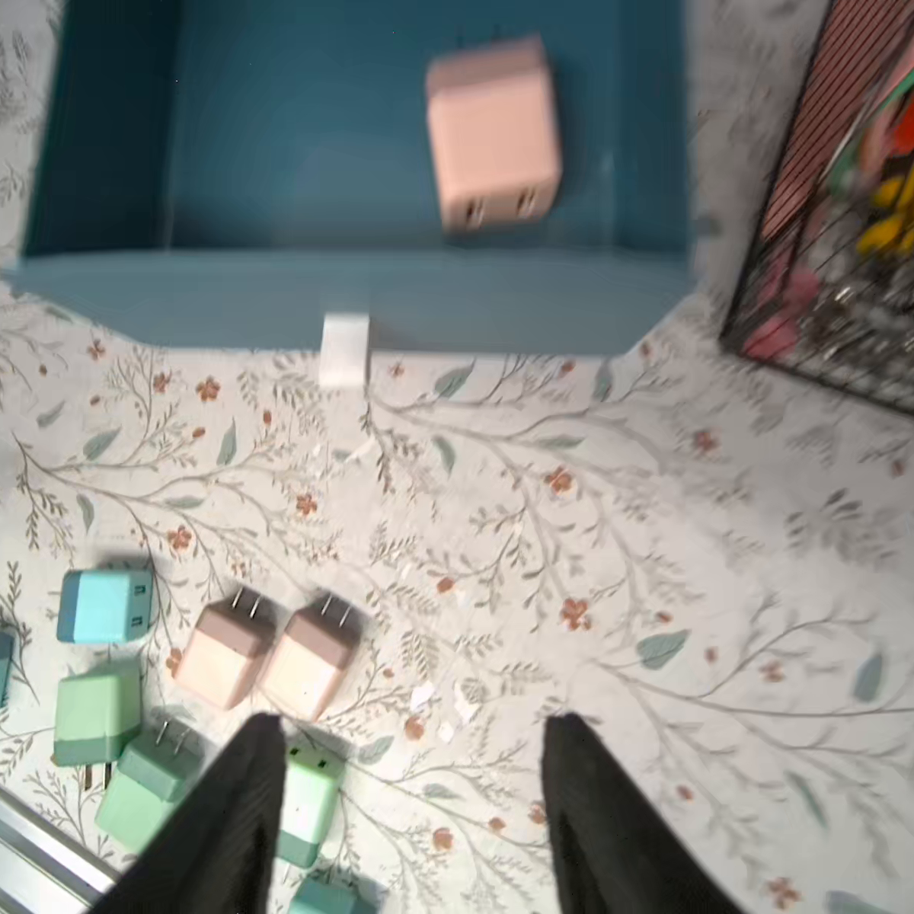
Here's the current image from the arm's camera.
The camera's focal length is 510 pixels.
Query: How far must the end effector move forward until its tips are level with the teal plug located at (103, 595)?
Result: Around 18.1 cm.
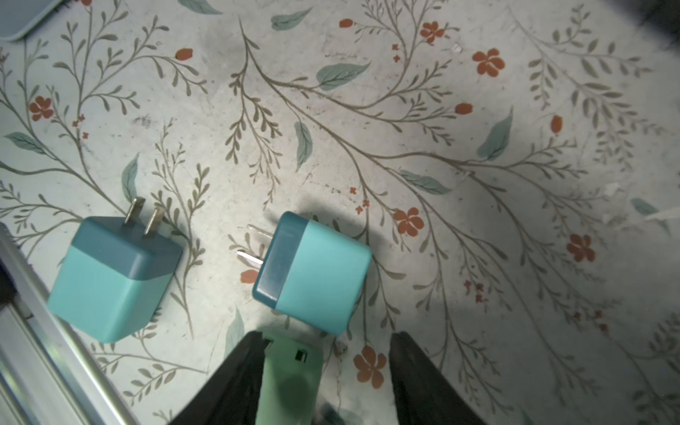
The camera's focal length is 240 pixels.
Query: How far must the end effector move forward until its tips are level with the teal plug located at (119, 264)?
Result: Around 2.3 cm.
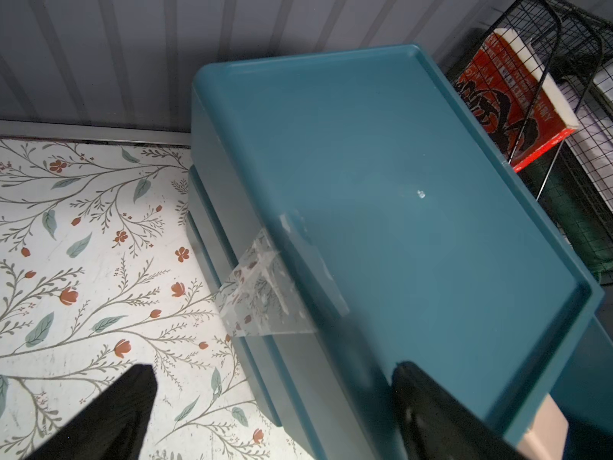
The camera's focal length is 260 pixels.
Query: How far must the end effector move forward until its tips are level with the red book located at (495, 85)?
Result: Around 28.9 cm.
